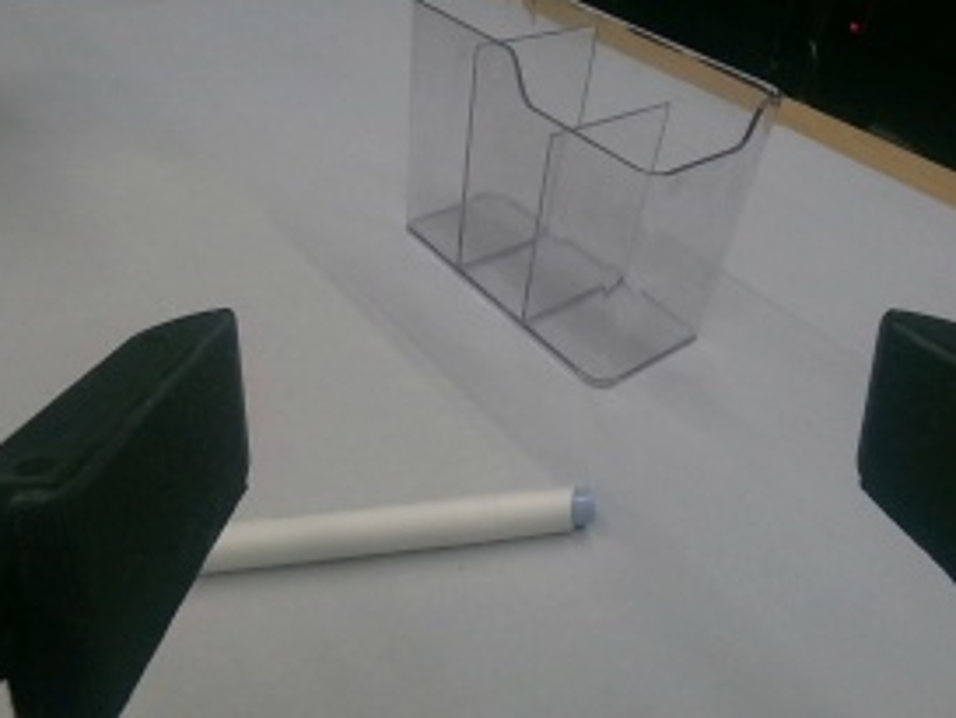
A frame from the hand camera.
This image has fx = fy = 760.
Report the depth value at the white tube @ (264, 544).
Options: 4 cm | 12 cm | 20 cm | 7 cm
20 cm
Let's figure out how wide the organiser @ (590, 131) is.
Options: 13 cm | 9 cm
13 cm
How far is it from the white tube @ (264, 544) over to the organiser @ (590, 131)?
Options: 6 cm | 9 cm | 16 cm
16 cm
